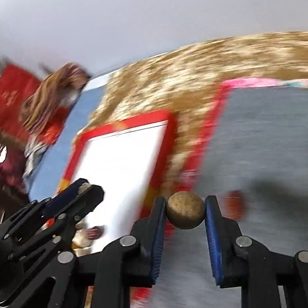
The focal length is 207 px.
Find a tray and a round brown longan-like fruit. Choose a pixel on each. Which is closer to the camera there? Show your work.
Tray: pixel (123, 131), depth ≈ 35.7 cm
Round brown longan-like fruit: pixel (185, 210), depth ≈ 10.4 cm
Depths: 10.4 < 35.7
Closer: round brown longan-like fruit
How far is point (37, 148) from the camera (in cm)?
63.1
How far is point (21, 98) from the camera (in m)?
0.645
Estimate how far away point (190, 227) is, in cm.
10.7
